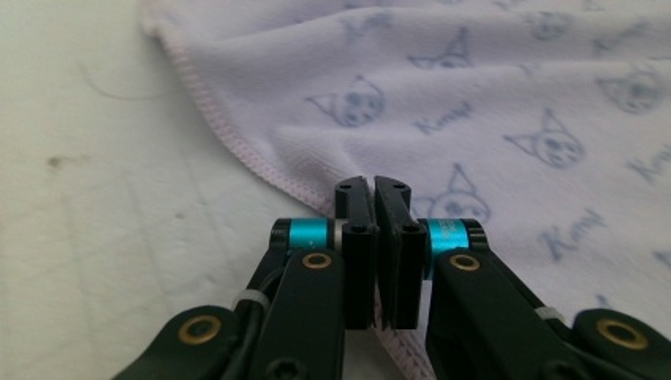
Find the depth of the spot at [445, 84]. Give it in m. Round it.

Looks like 0.14 m.

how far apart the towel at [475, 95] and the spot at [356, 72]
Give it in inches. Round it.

2 in or so.

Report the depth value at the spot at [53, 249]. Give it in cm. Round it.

Roughly 11 cm from the viewpoint.

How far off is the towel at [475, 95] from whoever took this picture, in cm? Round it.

Roughly 14 cm from the viewpoint.

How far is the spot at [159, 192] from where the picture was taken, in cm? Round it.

Looks like 12 cm.

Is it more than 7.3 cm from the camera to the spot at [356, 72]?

yep

